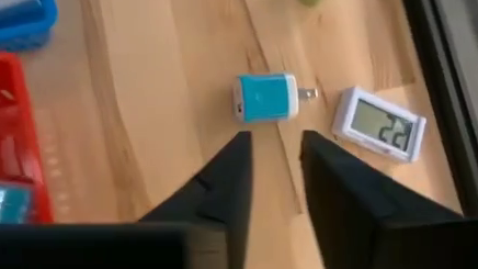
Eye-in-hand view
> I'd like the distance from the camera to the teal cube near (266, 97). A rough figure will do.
22 cm
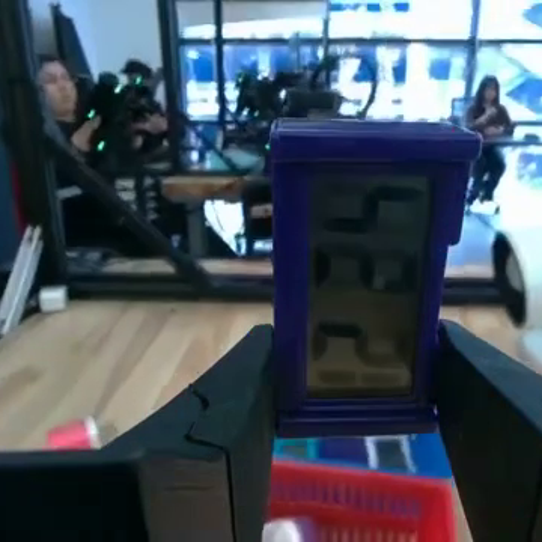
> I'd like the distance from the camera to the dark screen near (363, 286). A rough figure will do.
9 cm
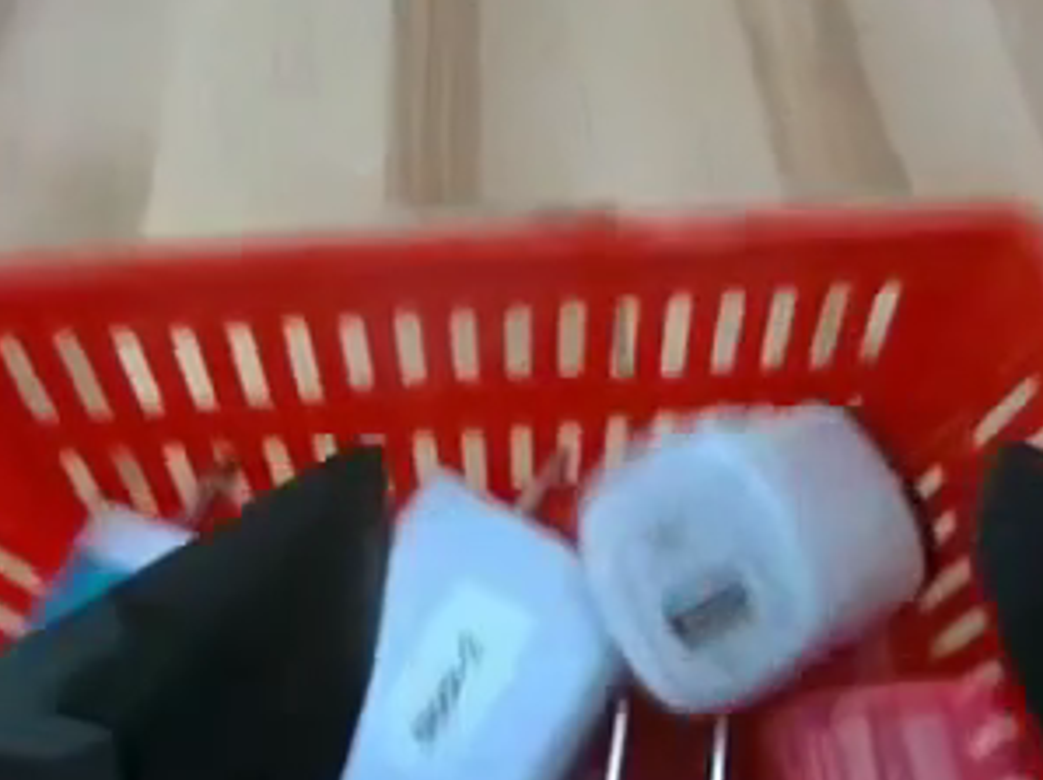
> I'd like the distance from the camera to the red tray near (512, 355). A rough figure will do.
15 cm
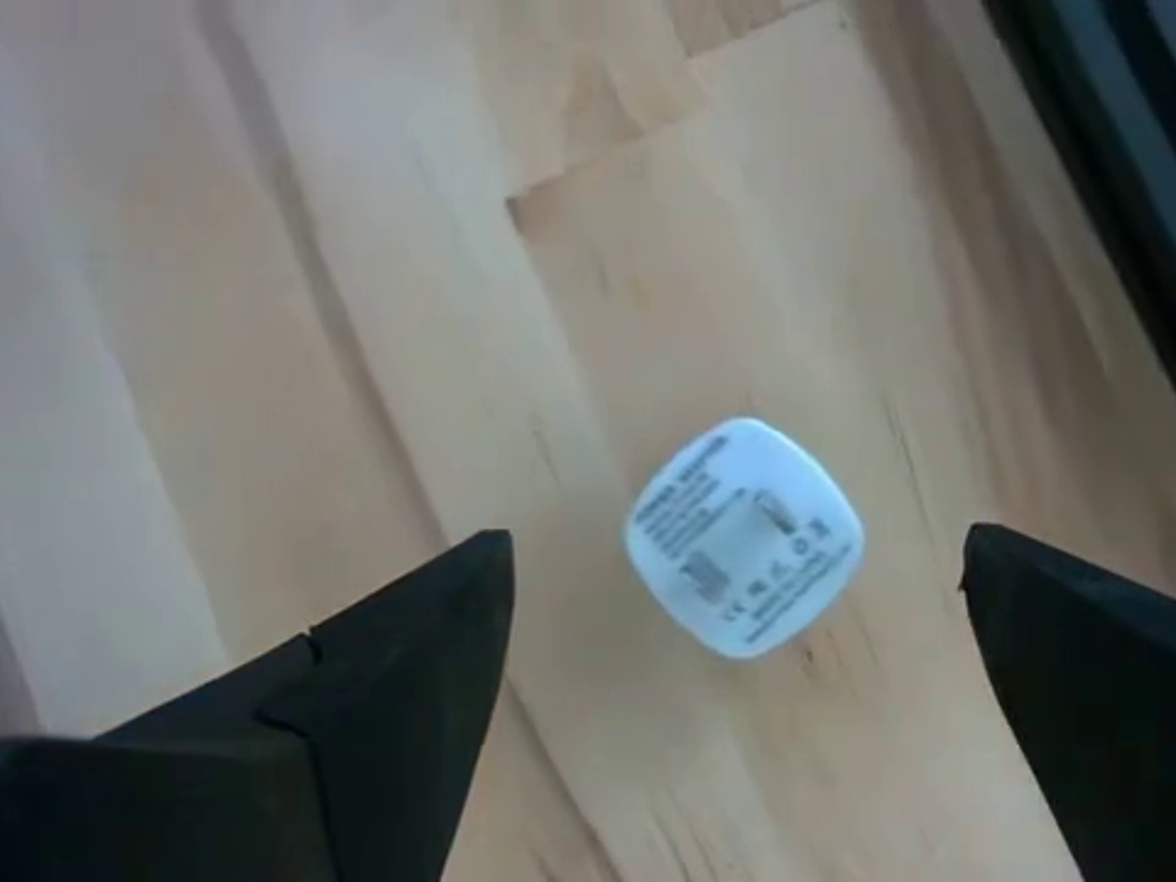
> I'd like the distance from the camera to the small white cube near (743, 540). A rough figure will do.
11 cm
